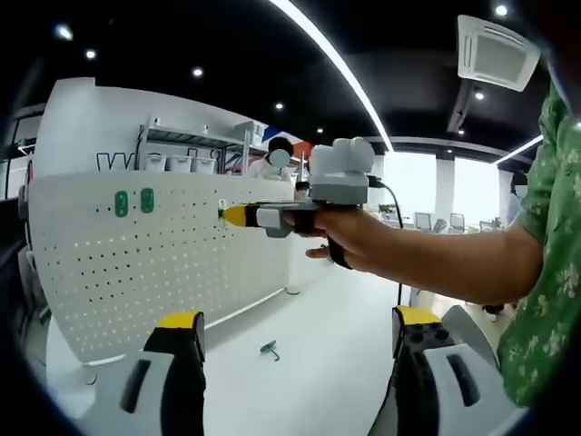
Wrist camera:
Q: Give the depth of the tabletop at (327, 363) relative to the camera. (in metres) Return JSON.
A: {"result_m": 0.320}
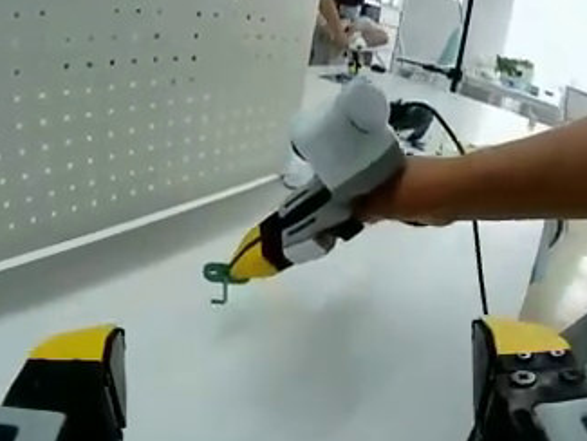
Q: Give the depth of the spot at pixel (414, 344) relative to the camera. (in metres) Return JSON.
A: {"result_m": 0.358}
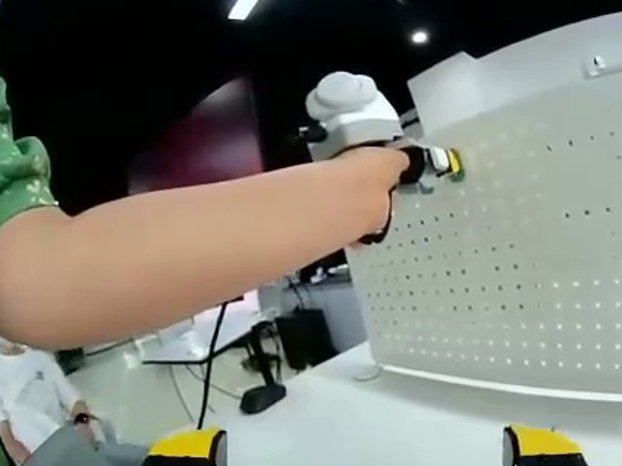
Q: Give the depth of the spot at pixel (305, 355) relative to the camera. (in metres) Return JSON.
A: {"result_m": 2.609}
